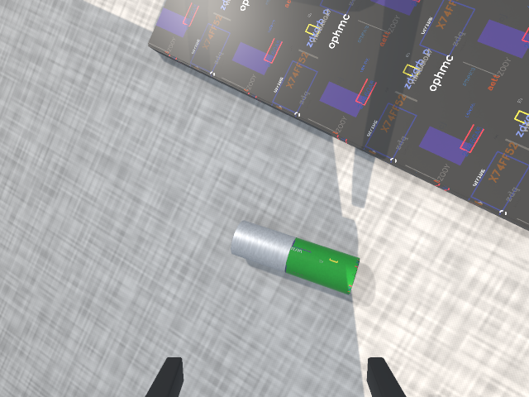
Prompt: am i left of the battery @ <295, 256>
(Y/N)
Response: Y

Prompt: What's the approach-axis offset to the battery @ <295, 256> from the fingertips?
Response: about 5.3 cm

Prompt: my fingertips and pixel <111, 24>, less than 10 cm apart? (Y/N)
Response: N

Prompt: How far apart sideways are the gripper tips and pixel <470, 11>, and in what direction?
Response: right by 9.7 cm

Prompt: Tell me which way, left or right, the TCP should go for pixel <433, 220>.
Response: right

